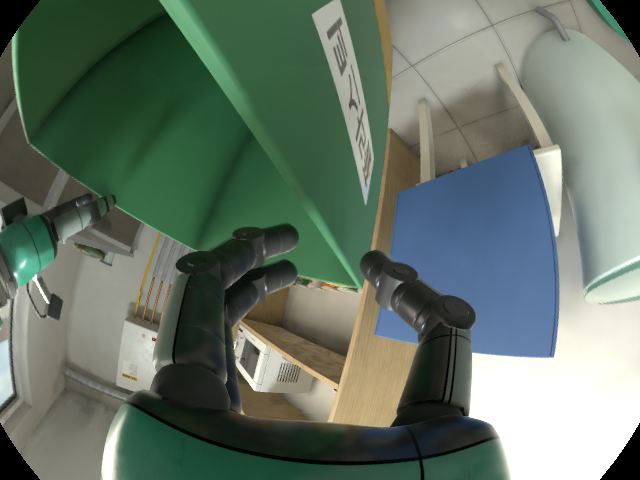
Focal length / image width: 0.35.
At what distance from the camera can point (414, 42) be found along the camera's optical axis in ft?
1.370

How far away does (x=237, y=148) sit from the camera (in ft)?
1.360

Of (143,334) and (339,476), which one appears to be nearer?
(339,476)

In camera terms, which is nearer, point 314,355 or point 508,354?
point 508,354

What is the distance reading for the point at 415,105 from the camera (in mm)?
637

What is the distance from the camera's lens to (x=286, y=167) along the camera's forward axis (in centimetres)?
6.6

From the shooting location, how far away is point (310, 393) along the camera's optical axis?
1.027 meters

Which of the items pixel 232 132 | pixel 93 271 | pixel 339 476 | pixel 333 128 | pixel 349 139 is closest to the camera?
pixel 339 476

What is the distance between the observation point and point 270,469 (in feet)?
0.056

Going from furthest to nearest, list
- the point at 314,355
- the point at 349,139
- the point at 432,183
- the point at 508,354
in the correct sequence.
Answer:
the point at 314,355 → the point at 432,183 → the point at 508,354 → the point at 349,139

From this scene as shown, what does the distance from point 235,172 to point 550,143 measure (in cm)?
63.4

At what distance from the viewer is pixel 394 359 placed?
0.620m

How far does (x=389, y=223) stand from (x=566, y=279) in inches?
24.80

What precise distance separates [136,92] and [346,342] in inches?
45.36

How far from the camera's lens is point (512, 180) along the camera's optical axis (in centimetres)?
26.3

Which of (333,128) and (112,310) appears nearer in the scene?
(333,128)

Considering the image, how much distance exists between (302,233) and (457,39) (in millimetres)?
689

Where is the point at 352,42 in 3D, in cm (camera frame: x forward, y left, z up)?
(10.8, -2.2, 13.5)

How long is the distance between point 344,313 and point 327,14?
3.779 feet

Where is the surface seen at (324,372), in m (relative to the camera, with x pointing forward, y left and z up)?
(0.600, -0.014, -0.407)

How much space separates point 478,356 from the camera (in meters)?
0.517

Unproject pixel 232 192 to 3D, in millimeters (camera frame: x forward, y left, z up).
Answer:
(380, 161, 87)

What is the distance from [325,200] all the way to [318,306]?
1.269 m
